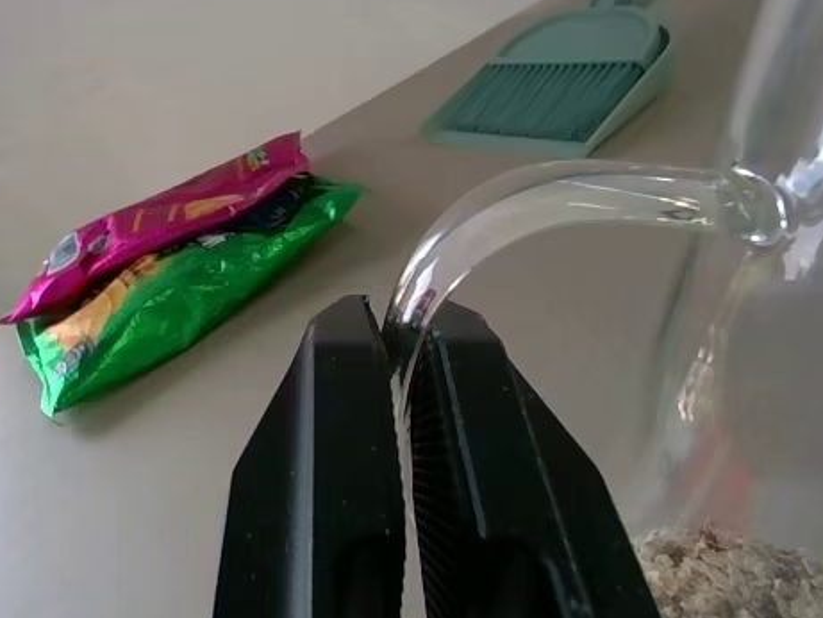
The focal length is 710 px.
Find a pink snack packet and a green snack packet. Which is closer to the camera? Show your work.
Pink snack packet: at (197, 204), depth ~ 42.3 cm
Green snack packet: at (184, 288), depth ~ 35.6 cm
Compare the depths: 35.6 < 42.3
Closer: green snack packet
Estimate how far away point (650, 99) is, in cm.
40.2
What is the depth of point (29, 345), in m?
0.40
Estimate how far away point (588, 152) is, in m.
0.38
